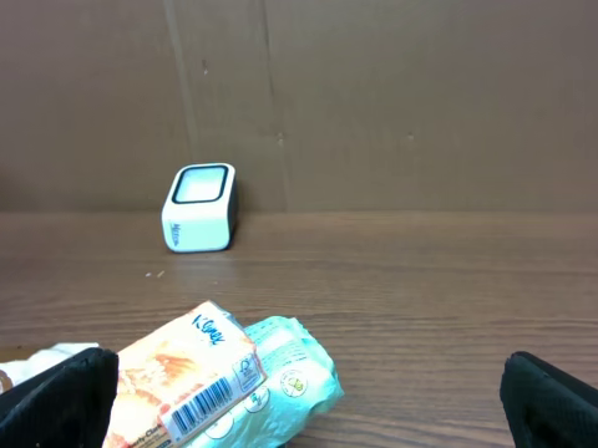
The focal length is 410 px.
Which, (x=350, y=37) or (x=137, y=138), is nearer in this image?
(x=350, y=37)

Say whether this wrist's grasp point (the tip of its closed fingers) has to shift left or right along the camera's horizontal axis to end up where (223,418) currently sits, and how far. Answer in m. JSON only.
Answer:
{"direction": "left", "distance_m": 0.035}

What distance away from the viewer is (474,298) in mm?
412

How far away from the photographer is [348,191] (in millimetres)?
627

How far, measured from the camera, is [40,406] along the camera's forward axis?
72 millimetres

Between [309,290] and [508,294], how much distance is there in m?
0.210

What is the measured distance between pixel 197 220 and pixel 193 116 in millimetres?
191

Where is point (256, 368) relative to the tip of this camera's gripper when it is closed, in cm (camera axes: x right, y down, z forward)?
(-2.2, 3.2, 9.1)

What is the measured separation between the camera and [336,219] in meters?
0.613

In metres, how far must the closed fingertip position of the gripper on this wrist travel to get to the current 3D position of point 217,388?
0.096

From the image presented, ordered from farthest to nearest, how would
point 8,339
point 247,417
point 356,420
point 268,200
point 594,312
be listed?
point 268,200
point 8,339
point 594,312
point 356,420
point 247,417

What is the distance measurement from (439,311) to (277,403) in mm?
260

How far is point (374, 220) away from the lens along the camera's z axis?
0.601 metres

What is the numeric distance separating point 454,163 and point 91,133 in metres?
0.584

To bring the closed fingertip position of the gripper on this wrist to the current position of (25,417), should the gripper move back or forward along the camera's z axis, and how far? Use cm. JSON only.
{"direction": "back", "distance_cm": 2.7}

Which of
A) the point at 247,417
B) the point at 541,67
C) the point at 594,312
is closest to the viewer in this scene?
the point at 247,417

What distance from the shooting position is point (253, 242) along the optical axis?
0.572 metres

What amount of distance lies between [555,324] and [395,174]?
0.302m

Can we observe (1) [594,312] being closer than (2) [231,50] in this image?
Yes

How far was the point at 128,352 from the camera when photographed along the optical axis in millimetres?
200

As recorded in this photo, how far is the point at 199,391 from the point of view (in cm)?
17.2

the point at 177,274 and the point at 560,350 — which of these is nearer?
the point at 560,350

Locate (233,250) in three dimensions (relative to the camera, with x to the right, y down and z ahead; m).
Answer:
(-0.089, 0.036, 0.553)

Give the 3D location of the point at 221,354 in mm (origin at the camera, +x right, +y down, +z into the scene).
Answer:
(-35, 59, 184)

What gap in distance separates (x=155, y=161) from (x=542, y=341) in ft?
1.963

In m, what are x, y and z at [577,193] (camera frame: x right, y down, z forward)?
(0.394, -0.043, 0.556)

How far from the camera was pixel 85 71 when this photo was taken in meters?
0.636
